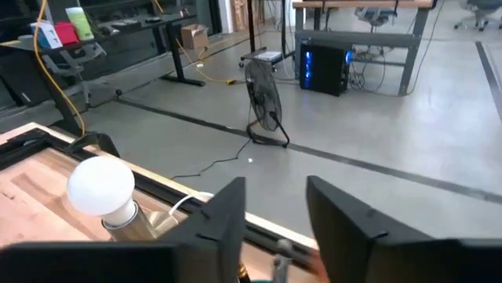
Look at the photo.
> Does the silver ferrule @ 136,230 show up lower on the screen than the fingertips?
Yes.
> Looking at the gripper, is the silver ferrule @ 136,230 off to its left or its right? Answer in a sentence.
To line up with the silver ferrule @ 136,230, the gripper must shift left.
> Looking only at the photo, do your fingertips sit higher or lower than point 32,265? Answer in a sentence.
The fingertips are higher in the photo.
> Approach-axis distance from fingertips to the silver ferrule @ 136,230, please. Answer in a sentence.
The axial distance from the jaws to the silver ferrule @ 136,230 is 5.3 in.
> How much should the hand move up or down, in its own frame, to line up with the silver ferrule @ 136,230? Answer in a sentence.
In the gripper frame, the vertical correction needed to align with the silver ferrule @ 136,230 is 5.4 in down.
